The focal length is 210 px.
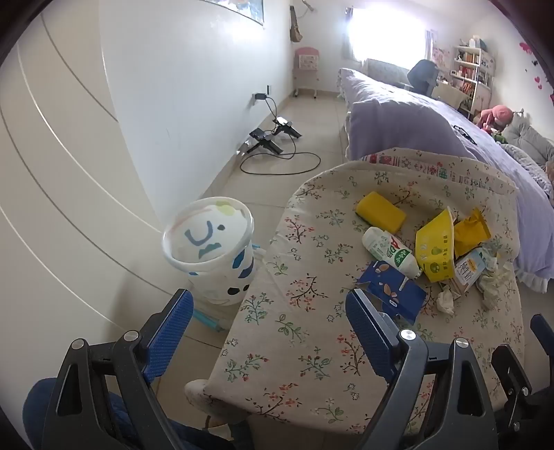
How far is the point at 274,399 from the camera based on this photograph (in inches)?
7.72

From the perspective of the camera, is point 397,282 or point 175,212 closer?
point 397,282

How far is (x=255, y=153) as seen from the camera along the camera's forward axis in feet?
4.256

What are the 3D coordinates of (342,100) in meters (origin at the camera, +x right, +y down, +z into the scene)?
(1.010, -1.863, 2.461)

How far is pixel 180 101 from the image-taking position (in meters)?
0.601

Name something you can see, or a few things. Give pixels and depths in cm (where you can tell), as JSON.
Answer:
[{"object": "shelf", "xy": [471, 69]}, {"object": "white painted bucket", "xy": [211, 252]}, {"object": "purple cover", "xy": [415, 117], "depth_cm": 31.3}, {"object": "blue carton", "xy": [391, 290], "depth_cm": 26.8}]

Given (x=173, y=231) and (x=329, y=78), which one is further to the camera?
(x=329, y=78)

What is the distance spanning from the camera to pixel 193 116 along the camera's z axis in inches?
27.61

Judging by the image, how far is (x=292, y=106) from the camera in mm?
2186

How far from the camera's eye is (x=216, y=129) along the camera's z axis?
90.5cm

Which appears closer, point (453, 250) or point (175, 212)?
point (453, 250)

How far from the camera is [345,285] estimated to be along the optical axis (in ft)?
0.988

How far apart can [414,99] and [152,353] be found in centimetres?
155.8

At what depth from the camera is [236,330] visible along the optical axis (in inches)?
10.24

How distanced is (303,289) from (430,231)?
0.241 m

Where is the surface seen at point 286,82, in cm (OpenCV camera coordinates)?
(19.2, -186.6, 215.1)

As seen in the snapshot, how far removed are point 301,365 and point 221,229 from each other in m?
0.390

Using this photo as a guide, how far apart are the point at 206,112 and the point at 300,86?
2.681 m
